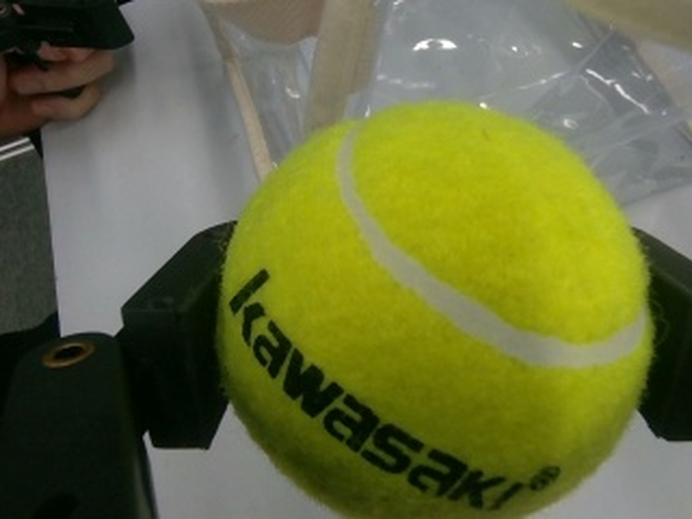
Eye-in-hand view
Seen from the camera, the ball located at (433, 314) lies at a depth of 5.4 centimetres.
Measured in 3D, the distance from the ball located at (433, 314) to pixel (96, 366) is 4.9 centimetres.
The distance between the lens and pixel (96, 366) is 7.0 centimetres.
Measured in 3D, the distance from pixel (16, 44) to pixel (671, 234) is 33.9 centimetres.
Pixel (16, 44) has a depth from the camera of 22.3 centimetres.
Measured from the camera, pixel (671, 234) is 24.4 centimetres away.
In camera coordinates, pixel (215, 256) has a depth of 9.0 centimetres.
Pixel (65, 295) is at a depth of 29.7 centimetres.
